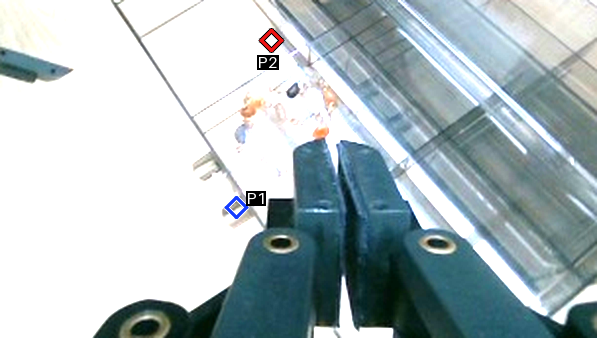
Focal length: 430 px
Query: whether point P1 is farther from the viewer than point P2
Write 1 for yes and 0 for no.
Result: 0
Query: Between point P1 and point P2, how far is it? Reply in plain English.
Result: roughly 171 millimetres
